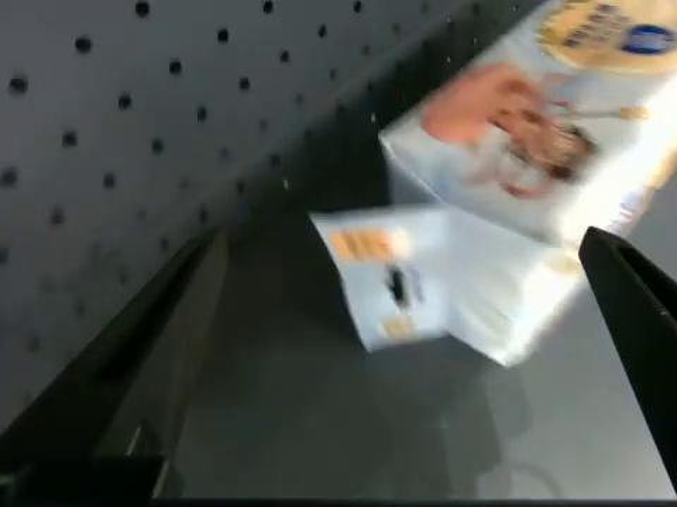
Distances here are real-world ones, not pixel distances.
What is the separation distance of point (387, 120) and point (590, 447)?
219 mm

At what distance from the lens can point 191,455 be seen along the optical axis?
0.23m

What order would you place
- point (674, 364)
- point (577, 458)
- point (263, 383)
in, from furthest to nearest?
point (263, 383) → point (577, 458) → point (674, 364)

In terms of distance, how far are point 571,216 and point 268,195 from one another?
17.7 cm

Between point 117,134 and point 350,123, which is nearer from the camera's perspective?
point 117,134

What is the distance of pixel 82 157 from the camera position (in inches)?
7.95

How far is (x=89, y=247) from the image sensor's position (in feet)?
0.74

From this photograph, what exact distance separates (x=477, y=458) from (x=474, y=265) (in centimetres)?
9.3

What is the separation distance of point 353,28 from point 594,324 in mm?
198

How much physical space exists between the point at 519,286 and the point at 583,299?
87 mm

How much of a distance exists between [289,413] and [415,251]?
0.11 meters

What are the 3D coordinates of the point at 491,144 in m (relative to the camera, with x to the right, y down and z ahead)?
(0.054, -0.039, 0.164)

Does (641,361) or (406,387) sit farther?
(406,387)

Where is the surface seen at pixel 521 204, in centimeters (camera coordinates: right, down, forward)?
(5.8, -1.5, 14.5)

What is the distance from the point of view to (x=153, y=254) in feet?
0.82

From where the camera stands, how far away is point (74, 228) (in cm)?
21.6

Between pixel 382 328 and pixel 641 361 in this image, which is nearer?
pixel 641 361

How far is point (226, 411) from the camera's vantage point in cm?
24.2

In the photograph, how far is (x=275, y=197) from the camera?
28.0 cm

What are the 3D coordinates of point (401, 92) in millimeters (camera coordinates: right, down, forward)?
(40, -104, 299)

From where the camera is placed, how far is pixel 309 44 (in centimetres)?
24.1

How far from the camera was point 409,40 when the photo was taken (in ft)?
0.92

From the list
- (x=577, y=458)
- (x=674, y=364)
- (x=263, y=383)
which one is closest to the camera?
(x=674, y=364)
